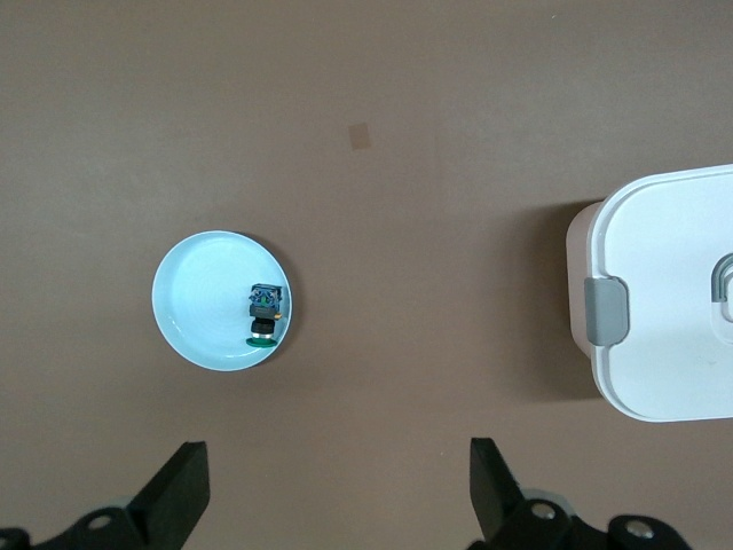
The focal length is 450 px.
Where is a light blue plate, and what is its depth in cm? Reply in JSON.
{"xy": [199, 285], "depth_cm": 58.6}
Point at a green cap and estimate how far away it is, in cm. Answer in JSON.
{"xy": [265, 314], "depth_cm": 55.8}
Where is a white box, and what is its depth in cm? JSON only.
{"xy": [665, 298], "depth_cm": 40.6}
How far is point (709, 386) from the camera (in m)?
0.415
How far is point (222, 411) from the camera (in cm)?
61.2
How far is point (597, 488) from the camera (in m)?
0.593
